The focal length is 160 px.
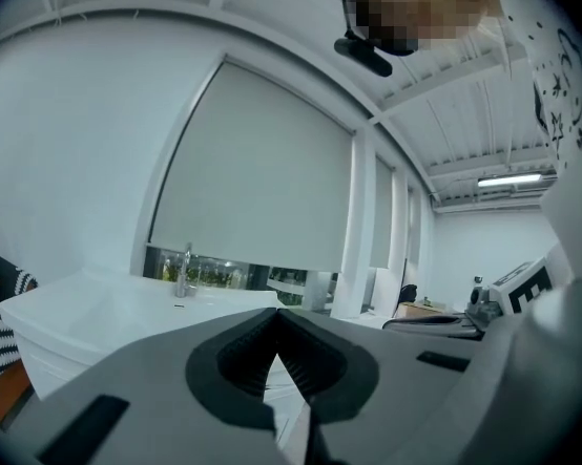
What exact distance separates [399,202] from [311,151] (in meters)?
1.625

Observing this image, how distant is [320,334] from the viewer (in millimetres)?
69

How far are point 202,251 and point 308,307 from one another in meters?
1.326

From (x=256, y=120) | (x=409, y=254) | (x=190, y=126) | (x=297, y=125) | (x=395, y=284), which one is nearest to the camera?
(x=190, y=126)

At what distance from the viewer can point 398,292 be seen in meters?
1.889

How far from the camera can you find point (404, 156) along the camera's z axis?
2.104 m

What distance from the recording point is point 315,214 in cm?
129.8

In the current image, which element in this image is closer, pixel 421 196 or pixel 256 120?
pixel 256 120

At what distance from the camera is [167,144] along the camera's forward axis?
62.3 cm

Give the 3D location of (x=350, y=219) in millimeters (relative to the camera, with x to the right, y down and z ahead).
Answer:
(581, -122, 1522)

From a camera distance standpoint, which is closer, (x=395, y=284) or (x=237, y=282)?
(x=237, y=282)

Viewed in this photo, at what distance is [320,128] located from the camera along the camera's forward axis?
1366 millimetres

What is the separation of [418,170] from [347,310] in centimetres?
257.2

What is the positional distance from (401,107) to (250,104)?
61.66 inches

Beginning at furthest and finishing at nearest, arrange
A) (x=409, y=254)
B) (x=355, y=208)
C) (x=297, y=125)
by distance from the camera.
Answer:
(x=409, y=254) → (x=355, y=208) → (x=297, y=125)

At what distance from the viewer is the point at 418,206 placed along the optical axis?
99.64 inches

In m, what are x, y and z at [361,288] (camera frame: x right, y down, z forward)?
(0.677, 0.526, 1.421)

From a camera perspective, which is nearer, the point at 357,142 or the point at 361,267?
the point at 361,267

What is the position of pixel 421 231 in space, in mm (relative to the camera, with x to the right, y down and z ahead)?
(2333, -13, 2447)

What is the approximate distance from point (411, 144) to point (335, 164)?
5.266 ft

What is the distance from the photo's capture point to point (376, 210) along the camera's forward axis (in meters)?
1.871

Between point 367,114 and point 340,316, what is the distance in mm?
2224

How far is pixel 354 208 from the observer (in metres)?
1.510
